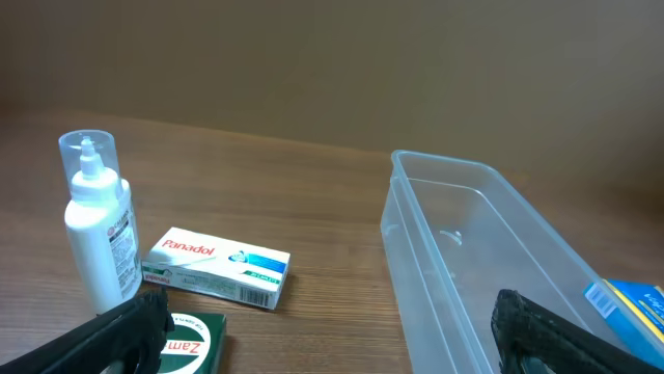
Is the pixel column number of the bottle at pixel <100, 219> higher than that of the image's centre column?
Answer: no
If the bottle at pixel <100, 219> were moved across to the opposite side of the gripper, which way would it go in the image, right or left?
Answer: right
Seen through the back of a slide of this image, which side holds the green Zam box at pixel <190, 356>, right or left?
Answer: right
